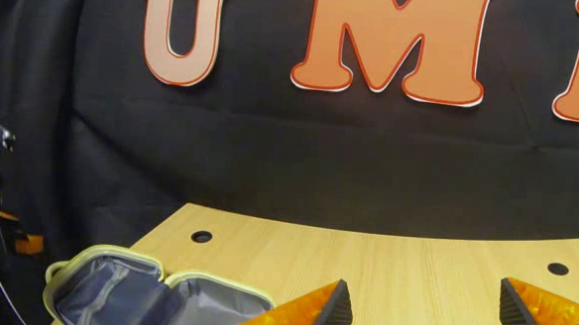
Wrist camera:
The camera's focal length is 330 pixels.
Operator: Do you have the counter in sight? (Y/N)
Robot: Y
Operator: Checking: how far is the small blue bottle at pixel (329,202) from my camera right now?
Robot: I can't tell, because I don't see any small blue bottle.
